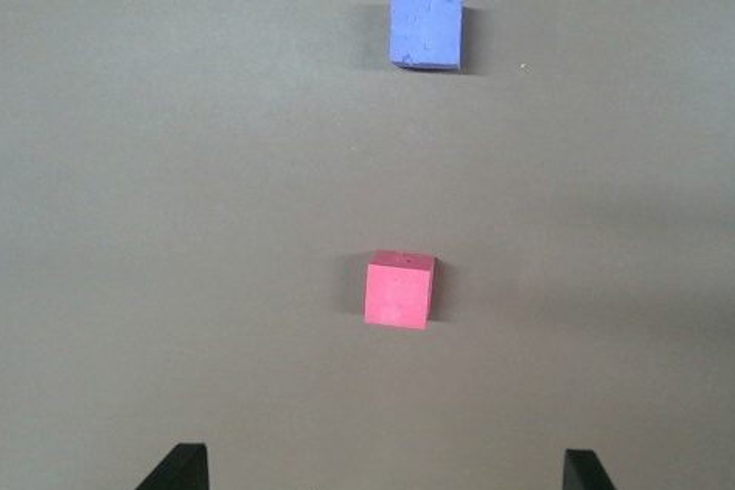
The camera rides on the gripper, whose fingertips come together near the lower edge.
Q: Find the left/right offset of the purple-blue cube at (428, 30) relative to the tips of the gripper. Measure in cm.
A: right: 1.3 centimeters
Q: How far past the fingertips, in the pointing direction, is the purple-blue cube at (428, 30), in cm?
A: around 37.7 centimeters
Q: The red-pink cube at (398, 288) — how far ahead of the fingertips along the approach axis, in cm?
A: around 40.8 centimeters
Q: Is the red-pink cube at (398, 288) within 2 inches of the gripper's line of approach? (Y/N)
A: Y
